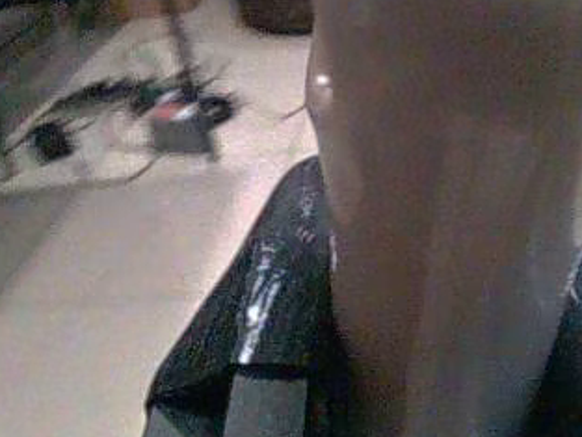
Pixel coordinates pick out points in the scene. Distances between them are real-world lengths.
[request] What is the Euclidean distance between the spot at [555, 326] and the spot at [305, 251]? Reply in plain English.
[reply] Just about 0.021 m.
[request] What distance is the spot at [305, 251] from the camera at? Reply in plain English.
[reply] That's 0.066 m.
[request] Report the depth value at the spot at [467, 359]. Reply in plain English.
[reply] 0.059 m, roughly.
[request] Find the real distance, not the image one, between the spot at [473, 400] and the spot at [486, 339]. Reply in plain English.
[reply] 0.008 m
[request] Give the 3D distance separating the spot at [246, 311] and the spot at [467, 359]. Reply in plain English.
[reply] Approximately 0.018 m.
